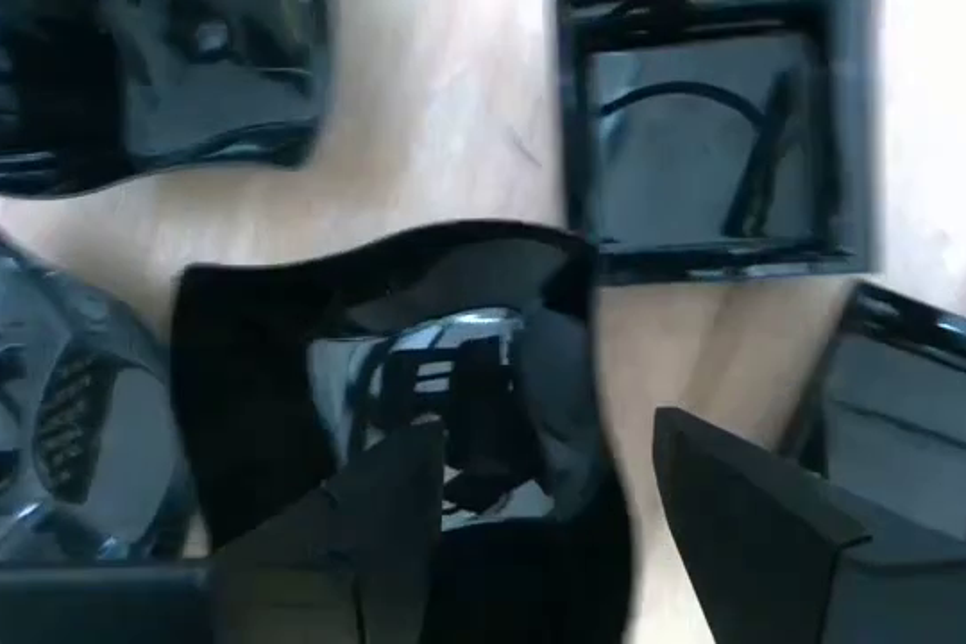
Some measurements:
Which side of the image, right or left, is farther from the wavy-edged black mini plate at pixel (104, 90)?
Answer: right
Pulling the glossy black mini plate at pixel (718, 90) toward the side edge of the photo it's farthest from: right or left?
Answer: left
